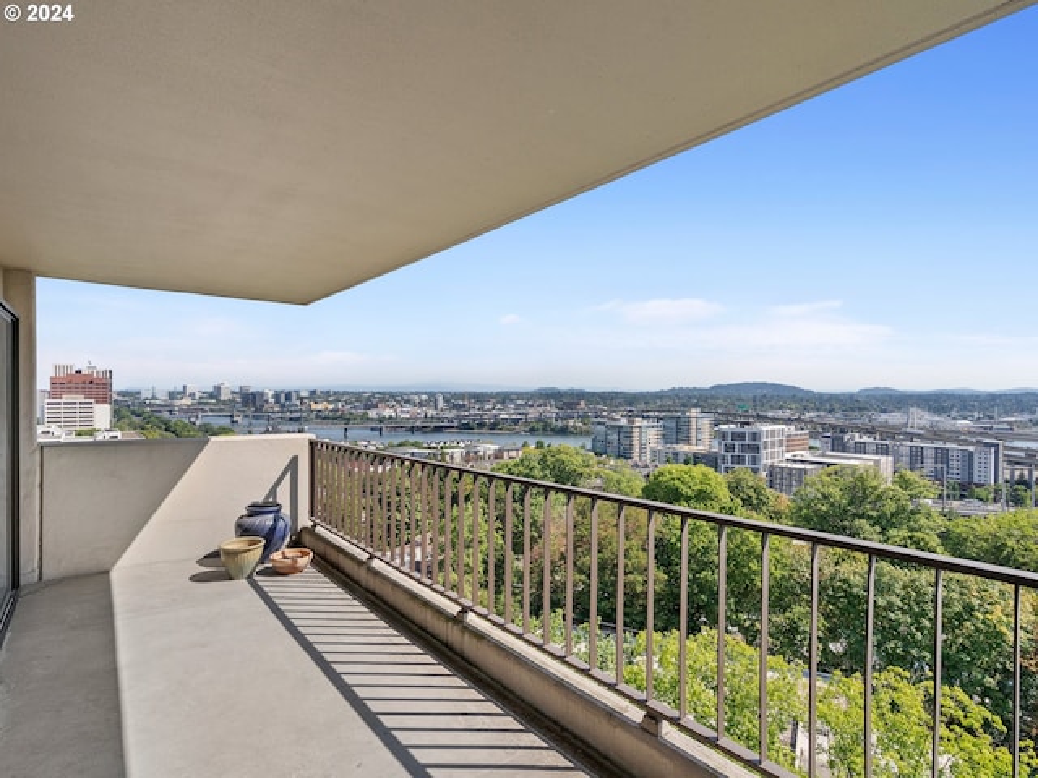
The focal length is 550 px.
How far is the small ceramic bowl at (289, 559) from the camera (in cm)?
418.8
